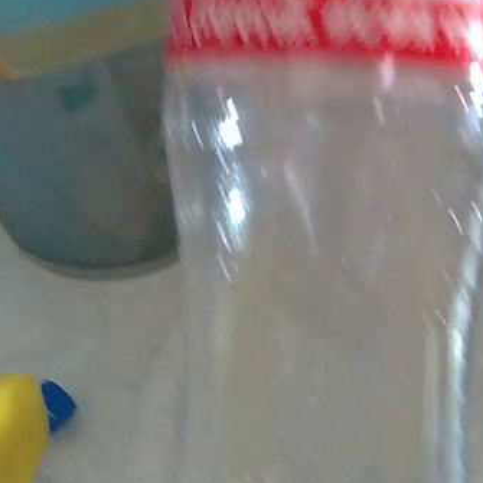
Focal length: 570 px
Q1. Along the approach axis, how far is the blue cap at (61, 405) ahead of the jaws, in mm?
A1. ~197 millimetres

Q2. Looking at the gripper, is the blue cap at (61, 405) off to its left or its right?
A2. left

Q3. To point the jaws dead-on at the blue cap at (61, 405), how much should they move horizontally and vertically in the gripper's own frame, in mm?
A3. left by 161 millimetres, down by 211 millimetres

